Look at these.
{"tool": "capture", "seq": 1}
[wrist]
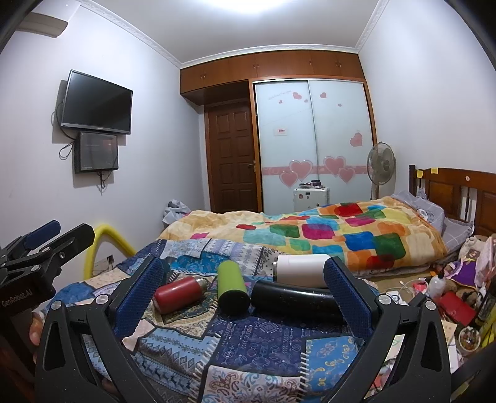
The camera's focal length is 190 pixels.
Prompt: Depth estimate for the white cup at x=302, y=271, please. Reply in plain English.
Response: The camera is separated from the white cup at x=302, y=271 by 39cm.

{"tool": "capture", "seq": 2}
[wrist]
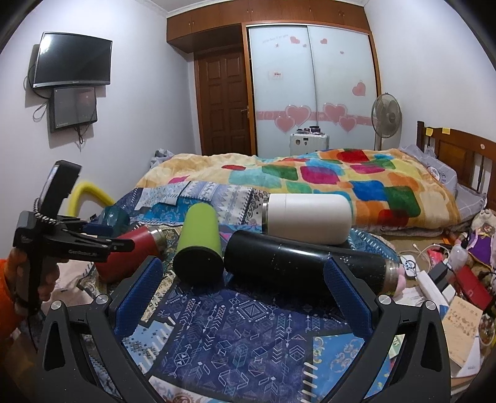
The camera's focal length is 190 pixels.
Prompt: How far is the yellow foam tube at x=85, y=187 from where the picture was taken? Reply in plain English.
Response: The depth of the yellow foam tube at x=85, y=187 is 101cm.

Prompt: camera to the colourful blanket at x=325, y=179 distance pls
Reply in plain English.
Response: The z-distance from the camera to the colourful blanket at x=325, y=179 is 70cm.

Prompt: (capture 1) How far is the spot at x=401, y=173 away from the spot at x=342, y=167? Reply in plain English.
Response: The distance of the spot at x=401, y=173 from the spot at x=342, y=167 is about 76cm.

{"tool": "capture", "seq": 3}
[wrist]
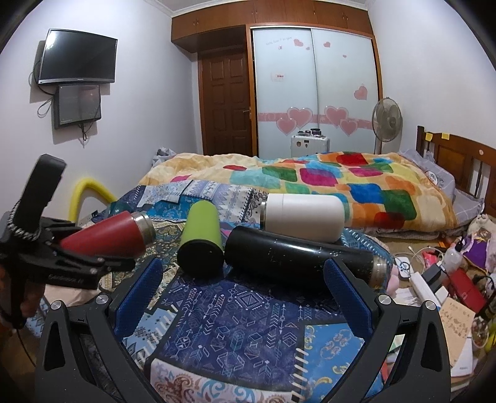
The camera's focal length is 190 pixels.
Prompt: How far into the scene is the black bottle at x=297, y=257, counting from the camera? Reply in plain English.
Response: The black bottle at x=297, y=257 lies at roughly 21cm from the camera.

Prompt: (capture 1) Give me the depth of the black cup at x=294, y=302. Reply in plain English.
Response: Along the camera's viewing axis, the black cup at x=294, y=302 is 31cm out.

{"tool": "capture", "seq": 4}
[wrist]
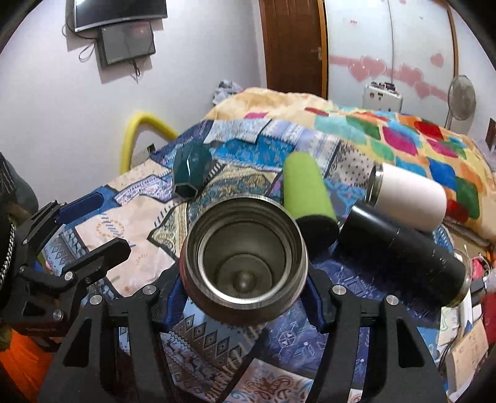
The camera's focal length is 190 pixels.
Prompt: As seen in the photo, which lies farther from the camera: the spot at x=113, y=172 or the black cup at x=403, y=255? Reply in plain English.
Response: Comparing the black cup at x=403, y=255 and the spot at x=113, y=172, the more distant object is the spot at x=113, y=172.

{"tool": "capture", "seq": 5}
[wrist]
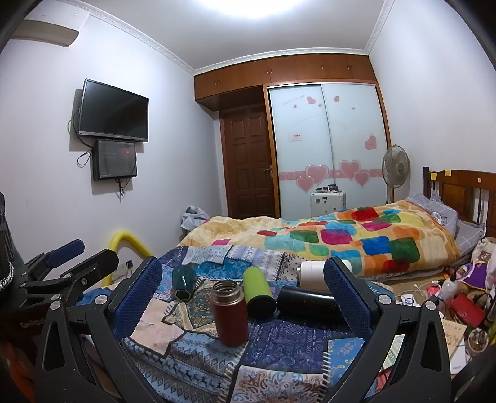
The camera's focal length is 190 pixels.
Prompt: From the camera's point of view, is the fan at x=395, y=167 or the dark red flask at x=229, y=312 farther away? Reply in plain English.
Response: Out of the dark red flask at x=229, y=312 and the fan at x=395, y=167, the one further from the camera is the fan.

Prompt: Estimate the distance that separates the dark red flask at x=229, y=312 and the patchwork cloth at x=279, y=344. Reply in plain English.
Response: As the crow flies, the dark red flask at x=229, y=312 to the patchwork cloth at x=279, y=344 is 12cm.

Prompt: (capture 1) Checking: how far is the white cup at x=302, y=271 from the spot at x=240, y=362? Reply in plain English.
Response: The segment joining the white cup at x=302, y=271 and the spot at x=240, y=362 has a length of 24cm.

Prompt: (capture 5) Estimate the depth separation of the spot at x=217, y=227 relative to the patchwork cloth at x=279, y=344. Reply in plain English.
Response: Relative to the camera, the spot at x=217, y=227 is deeper than the patchwork cloth at x=279, y=344 by 81cm.

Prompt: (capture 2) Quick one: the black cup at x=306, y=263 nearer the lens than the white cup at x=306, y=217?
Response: Yes.

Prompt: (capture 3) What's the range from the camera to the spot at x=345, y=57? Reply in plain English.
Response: The estimated depth of the spot at x=345, y=57 from the camera is 143cm.

